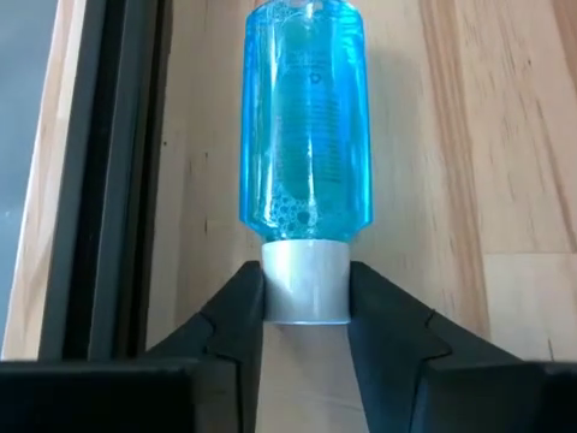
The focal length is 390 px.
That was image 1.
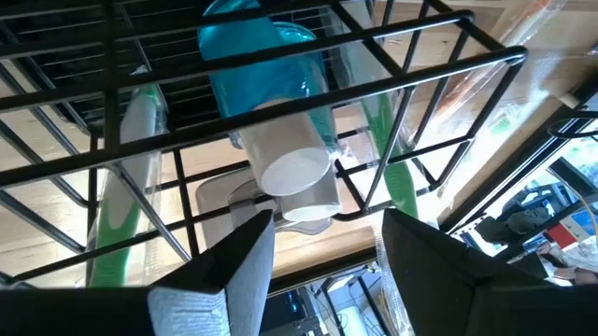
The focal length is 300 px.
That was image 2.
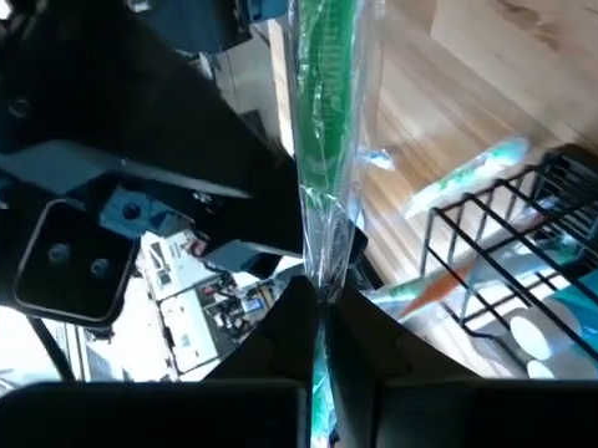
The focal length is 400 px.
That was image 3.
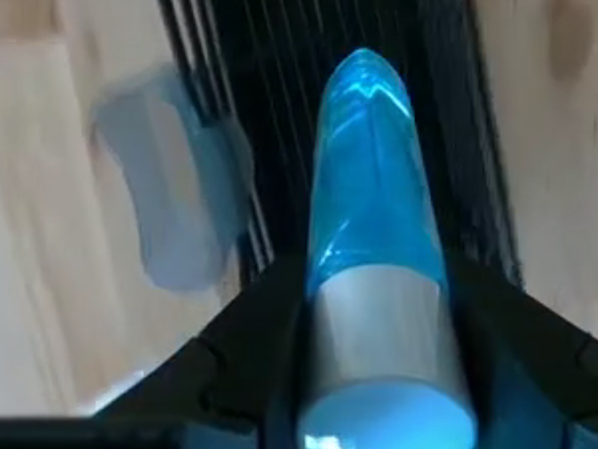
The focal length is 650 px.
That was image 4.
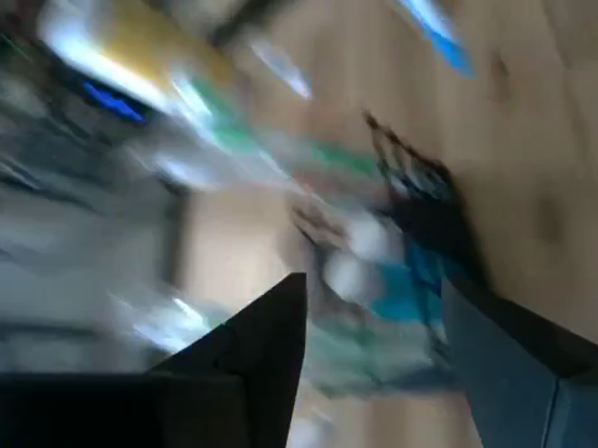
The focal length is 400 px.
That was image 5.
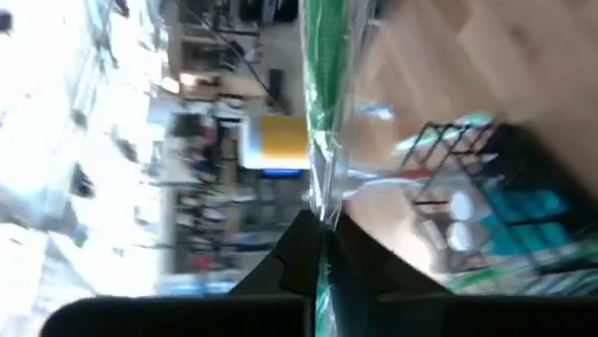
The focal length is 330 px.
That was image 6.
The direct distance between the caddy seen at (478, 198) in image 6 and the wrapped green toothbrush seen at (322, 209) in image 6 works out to 20 cm.
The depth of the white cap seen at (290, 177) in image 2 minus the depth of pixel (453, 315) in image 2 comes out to 2 cm.
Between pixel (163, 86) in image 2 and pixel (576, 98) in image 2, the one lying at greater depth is pixel (576, 98) in image 2.
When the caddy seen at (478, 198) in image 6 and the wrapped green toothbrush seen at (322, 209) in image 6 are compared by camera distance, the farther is the caddy.
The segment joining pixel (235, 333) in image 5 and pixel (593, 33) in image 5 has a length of 31 cm.
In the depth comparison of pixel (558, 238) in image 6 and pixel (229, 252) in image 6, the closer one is pixel (558, 238) in image 6.
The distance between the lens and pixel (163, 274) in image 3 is 371 cm.
